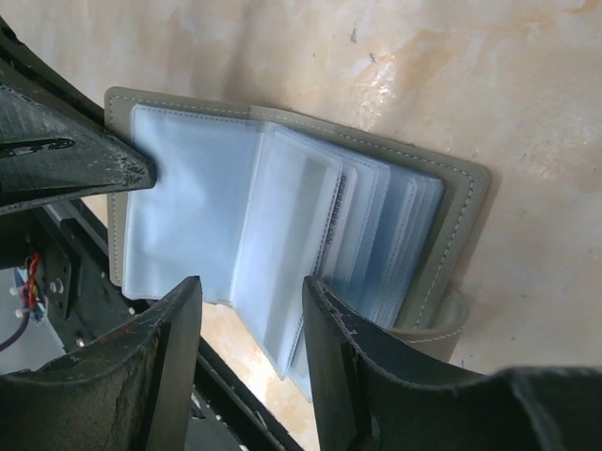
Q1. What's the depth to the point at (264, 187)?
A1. Estimated at 16.6 cm.

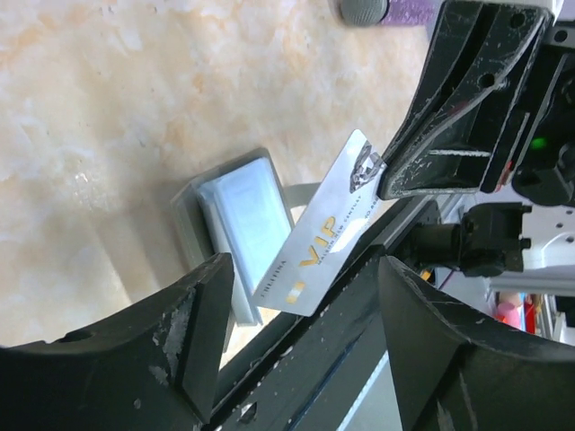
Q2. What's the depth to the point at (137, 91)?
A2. Estimated at 26.7 cm.

